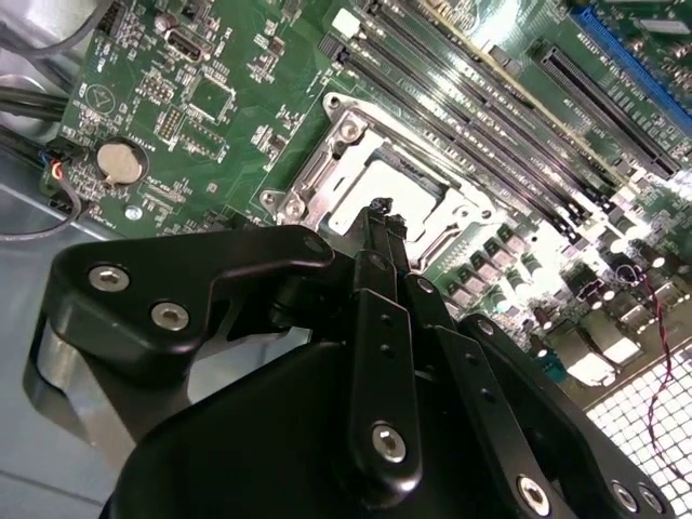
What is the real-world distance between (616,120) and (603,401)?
0.503ft

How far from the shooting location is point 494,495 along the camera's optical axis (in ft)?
0.21

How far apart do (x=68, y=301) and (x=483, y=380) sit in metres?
0.08

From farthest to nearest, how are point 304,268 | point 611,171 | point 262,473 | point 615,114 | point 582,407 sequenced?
point 582,407
point 611,171
point 615,114
point 304,268
point 262,473

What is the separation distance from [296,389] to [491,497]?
0.04 metres

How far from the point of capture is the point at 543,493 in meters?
0.07

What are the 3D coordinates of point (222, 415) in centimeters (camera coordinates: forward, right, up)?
(6.4, -1.8, -2.4)

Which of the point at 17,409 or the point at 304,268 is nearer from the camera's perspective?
the point at 304,268

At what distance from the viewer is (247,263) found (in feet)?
0.31

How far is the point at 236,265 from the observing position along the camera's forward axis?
0.09 metres

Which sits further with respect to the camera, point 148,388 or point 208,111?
point 208,111

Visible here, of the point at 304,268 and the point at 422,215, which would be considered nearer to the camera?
the point at 304,268

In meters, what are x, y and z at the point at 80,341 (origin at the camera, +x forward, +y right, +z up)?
(0.069, -0.043, -0.014)

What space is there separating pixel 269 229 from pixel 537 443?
80 millimetres

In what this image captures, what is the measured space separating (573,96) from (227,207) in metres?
0.17

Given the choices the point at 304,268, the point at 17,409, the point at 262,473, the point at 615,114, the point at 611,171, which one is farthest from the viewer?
the point at 611,171

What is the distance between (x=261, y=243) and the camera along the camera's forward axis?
102 millimetres

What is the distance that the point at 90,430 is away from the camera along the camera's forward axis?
7.1 centimetres

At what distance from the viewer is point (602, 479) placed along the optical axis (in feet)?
0.25

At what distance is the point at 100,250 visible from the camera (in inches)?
3.01

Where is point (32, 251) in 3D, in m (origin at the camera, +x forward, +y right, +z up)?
(0.186, -0.137, 0.003)

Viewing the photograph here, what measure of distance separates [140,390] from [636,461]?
24.0 cm

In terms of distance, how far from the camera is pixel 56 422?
0.08 metres
